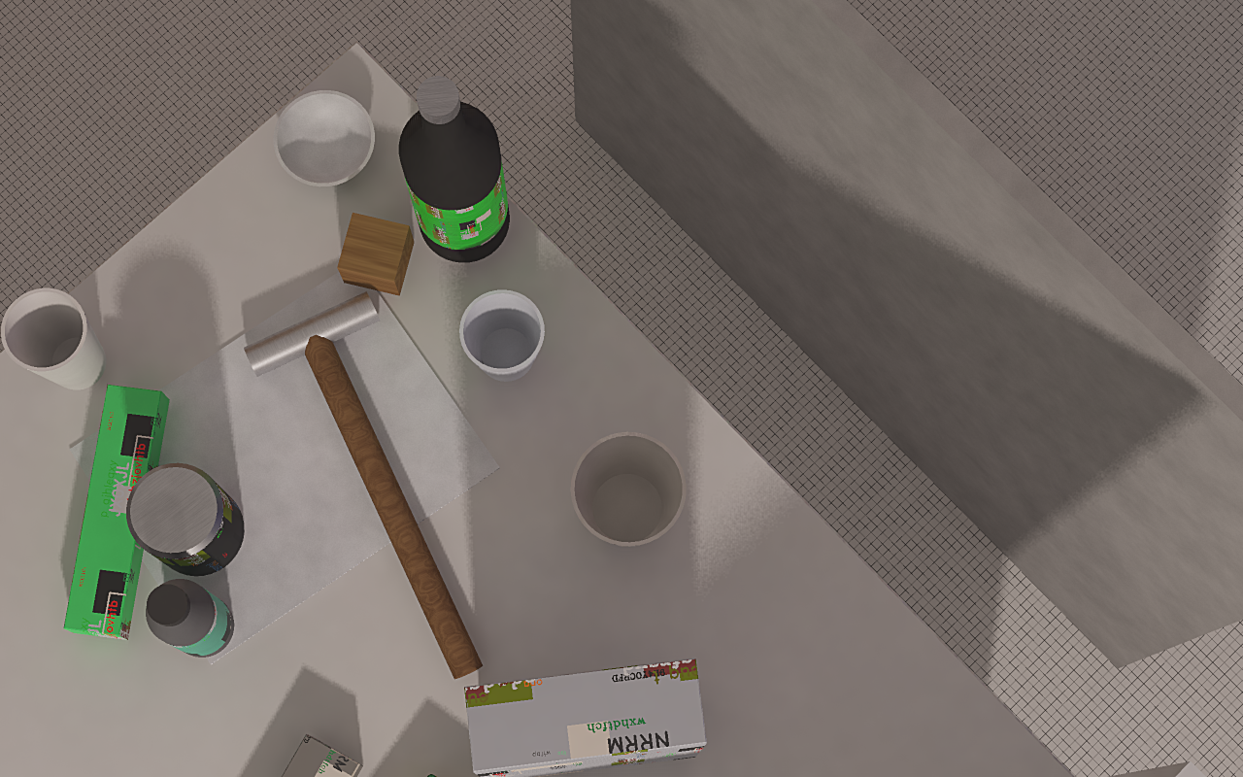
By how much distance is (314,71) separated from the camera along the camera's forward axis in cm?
264.1

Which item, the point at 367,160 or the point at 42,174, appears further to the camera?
the point at 42,174

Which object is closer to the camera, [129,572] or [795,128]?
[129,572]

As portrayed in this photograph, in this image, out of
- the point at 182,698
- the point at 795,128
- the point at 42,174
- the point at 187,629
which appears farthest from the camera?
the point at 42,174

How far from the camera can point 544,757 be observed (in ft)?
5.105

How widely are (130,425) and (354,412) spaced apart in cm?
17.9

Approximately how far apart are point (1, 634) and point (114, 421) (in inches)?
7.63

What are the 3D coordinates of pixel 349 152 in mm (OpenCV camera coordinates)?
(-229, -199, 1858)

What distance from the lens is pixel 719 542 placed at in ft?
5.887

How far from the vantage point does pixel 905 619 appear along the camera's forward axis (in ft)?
5.847

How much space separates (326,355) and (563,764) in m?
0.404

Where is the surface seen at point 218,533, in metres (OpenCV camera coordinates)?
(-0.308, 0.111, 1.691)

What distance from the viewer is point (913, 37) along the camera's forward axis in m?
2.656

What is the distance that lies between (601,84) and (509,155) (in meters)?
0.240

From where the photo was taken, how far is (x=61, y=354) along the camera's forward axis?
1.820 m

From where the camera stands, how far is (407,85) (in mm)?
2638

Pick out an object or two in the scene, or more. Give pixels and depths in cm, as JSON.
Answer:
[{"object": "bottle", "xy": [454, 174], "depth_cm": 164.2}, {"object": "box", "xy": [586, 720], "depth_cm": 156.2}]

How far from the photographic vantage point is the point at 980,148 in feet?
5.583
